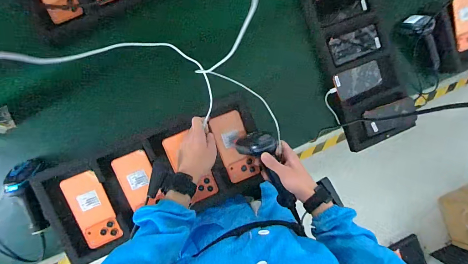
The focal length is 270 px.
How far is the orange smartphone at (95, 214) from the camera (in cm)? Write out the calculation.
Edges: (75, 175), (107, 243)
Actual span across the line of sight ≈ 16.6 cm
Apparent span = √((107 − 75)² + (243 − 175)²) = 75 px
Depth = focal length × actual span ÷ apparent span = 270 × 16.6 ÷ 75 = 59.8 cm
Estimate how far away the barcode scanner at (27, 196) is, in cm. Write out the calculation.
Edges: (34, 158), (33, 234)
Actual span across the line of sight ≈ 17.4 cm
Apparent span = √((34 − 33)² + (234 − 158)²) = 76 px
Depth = focal length × actual span ÷ apparent span = 270 × 17.4 ÷ 76 = 61.8 cm
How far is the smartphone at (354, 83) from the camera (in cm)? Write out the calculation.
Edges: (336, 88), (380, 69)
Actual span across the line of sight ≈ 14.0 cm
Apparent span = √((380 − 336)² + (88 − 69)²) = 48 px
Depth = focal length × actual span ÷ apparent span = 270 × 14.0 ÷ 48 = 78.8 cm
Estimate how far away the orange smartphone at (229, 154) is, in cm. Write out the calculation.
Edges: (221, 114), (247, 179)
Actual span across the line of sight ≈ 16.6 cm
Apparent span = √((247 − 221)² + (179 − 114)²) = 70 px
Depth = focal length × actual span ÷ apparent span = 270 × 16.6 ÷ 70 = 64.0 cm
